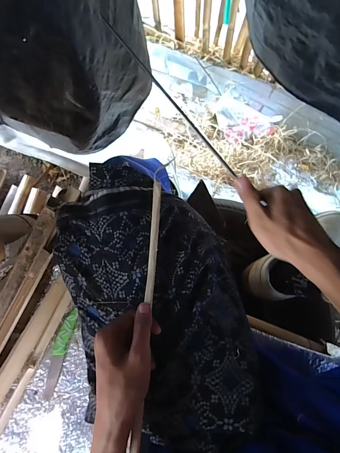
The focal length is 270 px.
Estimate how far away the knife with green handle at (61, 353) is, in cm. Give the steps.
Edge pixels: (73, 308), (43, 399)
Real size: about 17.0 cm
Size in the image = sqrt((73 - 43)^2 + (399 - 308)^2) = 96 px
Depth = focal length * real size / size in the image = 270 * 17.0 / 96 = 47.8 cm
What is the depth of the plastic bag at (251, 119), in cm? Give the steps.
Edge pixels: (214, 110), (271, 132)
Real size: about 23.4 cm
Size in the image = sqrt((271 - 214)^2 + (132 - 110)^2) = 61 px
Depth = focal length * real size / size in the image = 270 * 23.4 / 61 = 103.6 cm
